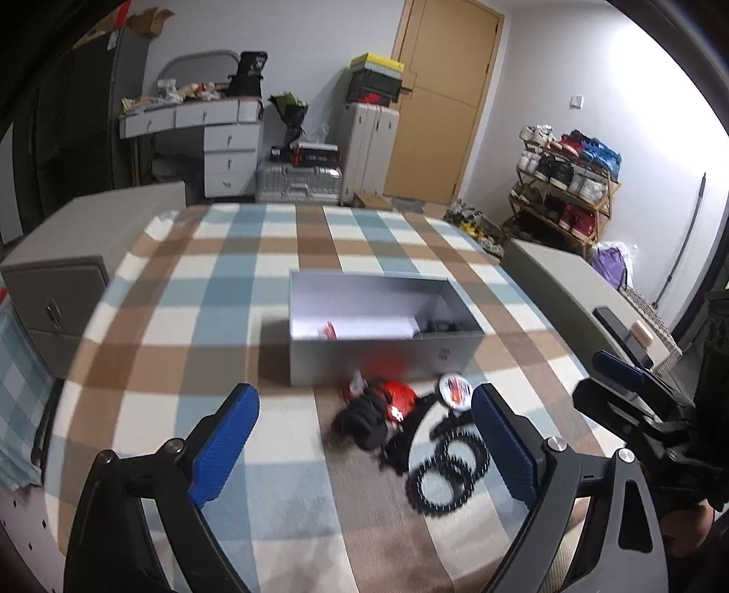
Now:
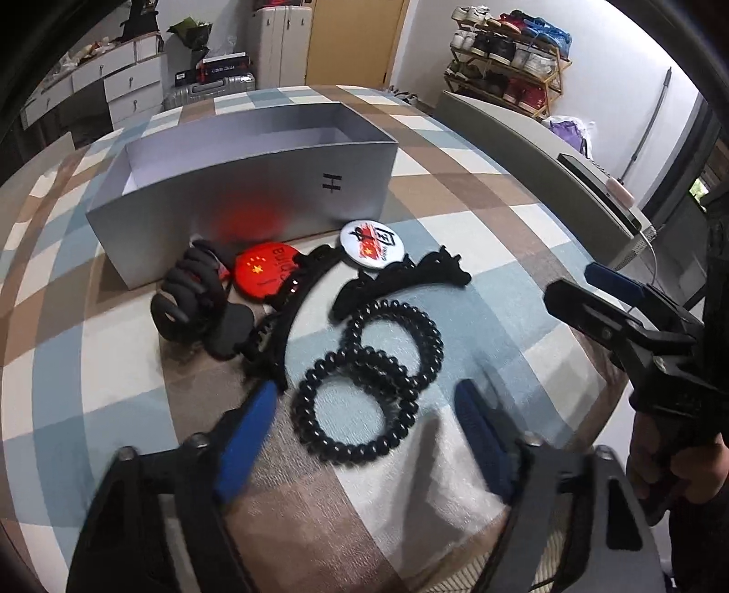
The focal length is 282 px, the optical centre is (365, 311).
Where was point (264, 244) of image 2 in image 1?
[393, 382]
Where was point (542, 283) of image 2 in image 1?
[559, 424]
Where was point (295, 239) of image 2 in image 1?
[410, 380]
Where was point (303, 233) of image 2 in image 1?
[415, 377]
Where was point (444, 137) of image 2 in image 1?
[509, 292]
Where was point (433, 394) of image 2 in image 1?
[481, 484]
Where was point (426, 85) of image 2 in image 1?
[491, 203]
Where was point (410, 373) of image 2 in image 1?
[472, 471]
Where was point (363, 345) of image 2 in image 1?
[449, 455]
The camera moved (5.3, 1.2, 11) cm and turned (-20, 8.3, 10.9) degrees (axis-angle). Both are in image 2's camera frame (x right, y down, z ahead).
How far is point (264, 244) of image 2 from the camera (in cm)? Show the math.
Match in image 1: (393, 382)
Lens distortion: too large to triangulate
Estimated depth ≈ 15.9 cm
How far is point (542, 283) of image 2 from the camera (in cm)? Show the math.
Match in image 1: (559, 424)
Lens distortion: too large to triangulate
Estimated depth ≈ 19.5 cm
